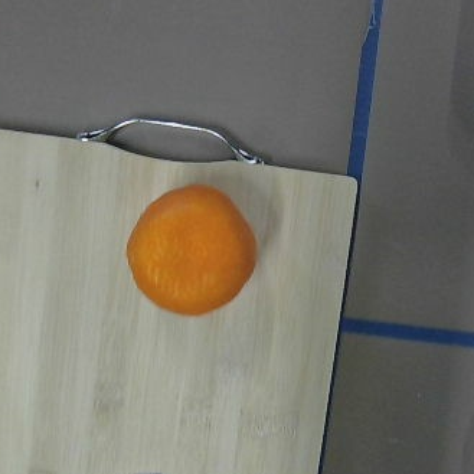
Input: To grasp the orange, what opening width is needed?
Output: ~7.0cm
